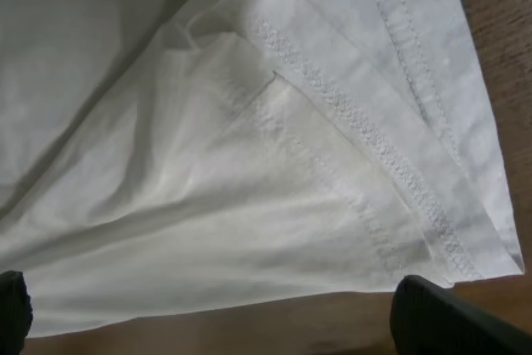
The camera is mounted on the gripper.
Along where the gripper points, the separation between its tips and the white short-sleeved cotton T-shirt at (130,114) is 9 cm.
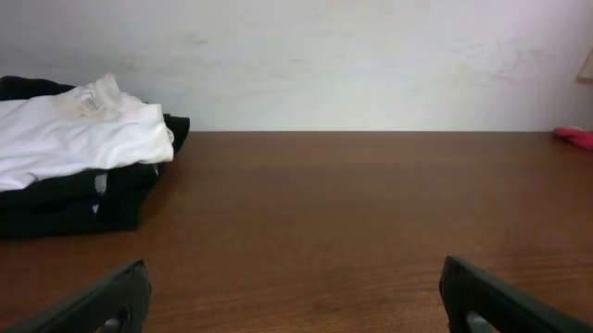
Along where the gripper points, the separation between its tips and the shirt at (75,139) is 26 cm.
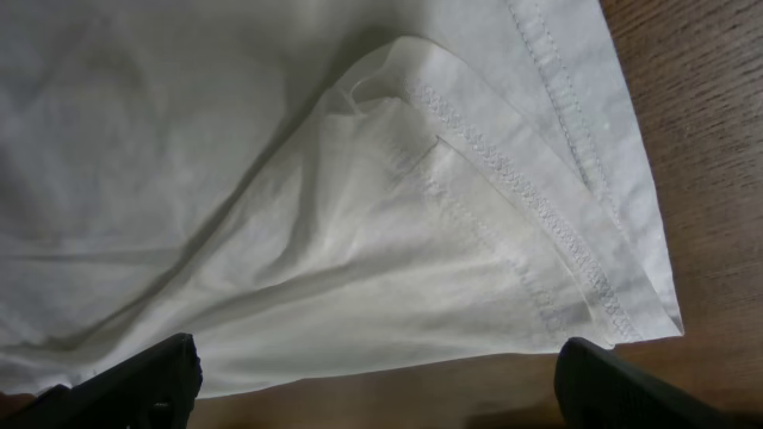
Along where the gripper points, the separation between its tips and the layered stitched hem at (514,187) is 6 cm.
